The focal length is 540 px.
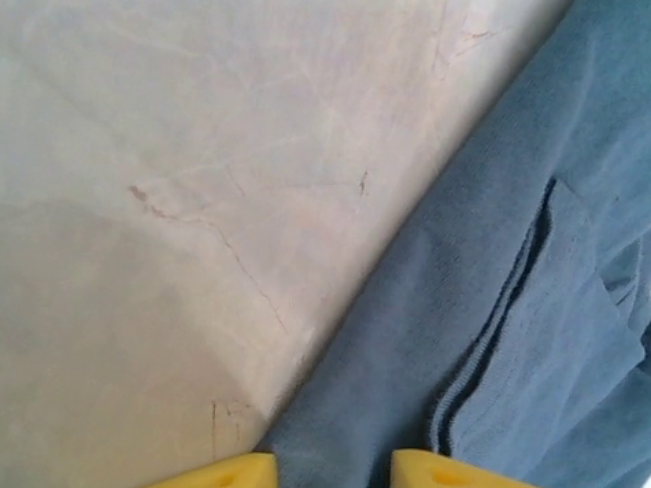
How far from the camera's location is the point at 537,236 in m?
0.12

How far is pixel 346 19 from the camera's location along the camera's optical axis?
7.4 centimetres

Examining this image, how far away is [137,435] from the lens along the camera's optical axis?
7.0 cm

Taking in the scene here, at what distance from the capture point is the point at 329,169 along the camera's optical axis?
0.08 metres

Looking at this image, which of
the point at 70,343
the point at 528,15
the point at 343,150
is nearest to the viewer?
the point at 70,343

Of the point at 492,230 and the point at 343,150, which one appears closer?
the point at 343,150

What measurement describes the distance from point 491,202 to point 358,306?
33 millimetres

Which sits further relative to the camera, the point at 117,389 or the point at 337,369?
the point at 337,369

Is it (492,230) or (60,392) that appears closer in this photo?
(60,392)

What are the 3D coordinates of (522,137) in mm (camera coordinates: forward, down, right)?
(103, -20, 38)

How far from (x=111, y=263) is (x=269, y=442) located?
0.144 feet

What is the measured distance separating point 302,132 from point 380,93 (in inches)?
0.62

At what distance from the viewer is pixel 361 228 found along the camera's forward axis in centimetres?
8.8

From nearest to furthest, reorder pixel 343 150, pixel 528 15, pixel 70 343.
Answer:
pixel 70 343, pixel 343 150, pixel 528 15

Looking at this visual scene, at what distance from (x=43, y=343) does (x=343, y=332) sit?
1.93 inches

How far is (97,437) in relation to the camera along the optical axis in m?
0.07

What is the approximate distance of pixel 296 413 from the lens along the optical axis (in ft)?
0.29

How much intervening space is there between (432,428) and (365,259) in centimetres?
4.0

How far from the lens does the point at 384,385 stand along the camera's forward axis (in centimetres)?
9.9

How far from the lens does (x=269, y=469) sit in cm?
8.5

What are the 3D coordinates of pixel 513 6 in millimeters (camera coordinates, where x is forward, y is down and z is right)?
(98, -42, 34)

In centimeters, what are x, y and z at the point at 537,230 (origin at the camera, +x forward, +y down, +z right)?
(11.9, -0.3, 4.7)

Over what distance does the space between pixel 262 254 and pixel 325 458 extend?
0.04m
